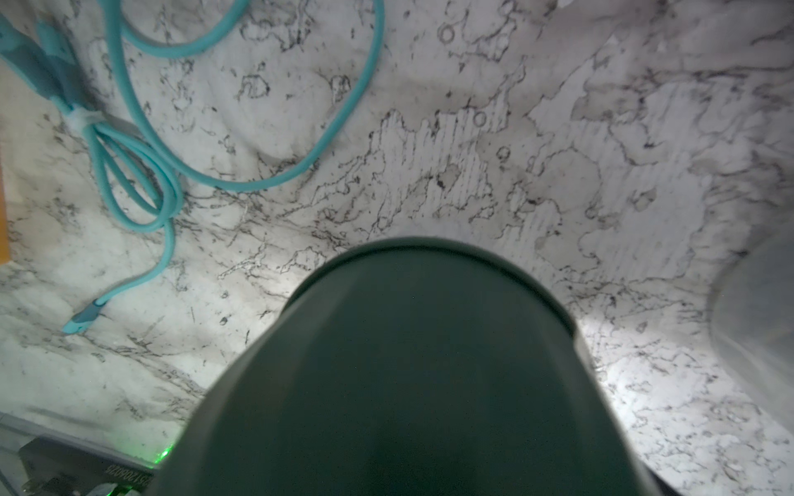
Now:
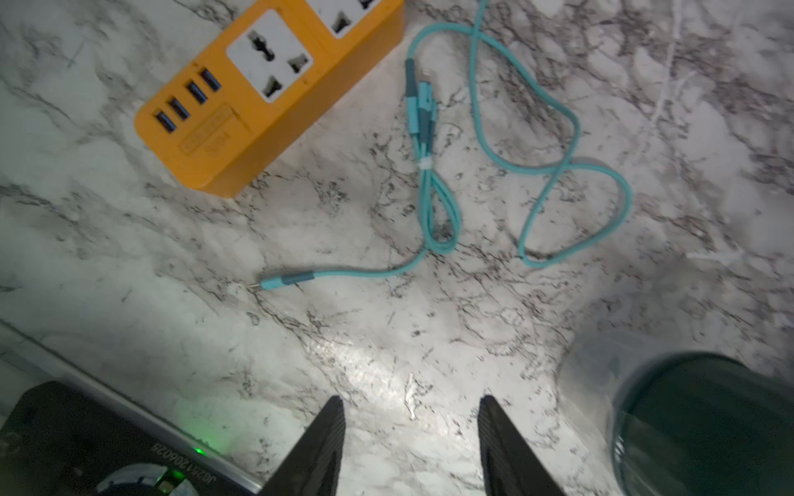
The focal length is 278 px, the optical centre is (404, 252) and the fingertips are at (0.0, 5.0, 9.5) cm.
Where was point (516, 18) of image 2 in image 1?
out of view
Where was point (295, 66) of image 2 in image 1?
out of view
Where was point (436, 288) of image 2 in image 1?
[211, 263]
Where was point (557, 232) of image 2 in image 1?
[302, 110]
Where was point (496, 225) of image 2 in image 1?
[225, 149]
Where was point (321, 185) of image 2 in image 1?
[50, 207]
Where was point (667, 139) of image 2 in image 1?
out of view
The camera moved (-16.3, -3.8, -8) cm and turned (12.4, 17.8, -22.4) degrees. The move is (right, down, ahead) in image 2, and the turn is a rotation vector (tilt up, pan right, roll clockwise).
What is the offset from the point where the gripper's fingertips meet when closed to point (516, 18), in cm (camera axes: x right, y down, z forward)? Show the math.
Same point in image 1: out of view, so can't triangulate
Depth ≈ 18.1 cm
Right of the camera ≈ 7.3 cm
Down from the camera ≈ -14.3 cm
Offset = (right, down, depth) − fingertips = (7.3, -14.3, 18.1) − (0.0, 5.0, 9.5) = (7.3, -19.3, 8.6) cm
Between the fingers? no
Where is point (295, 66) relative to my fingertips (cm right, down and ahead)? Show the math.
Same point in image 1: out of view, so can't triangulate
Depth ≈ 15.1 cm
Right of the camera ≈ -6.0 cm
Down from the camera ≈ -9.5 cm
Offset = (right, down, depth) − fingertips = (-6.0, -9.5, 15.1) − (0.0, 5.0, 9.5) = (-6.0, -14.5, 5.6) cm
Between the fingers? no
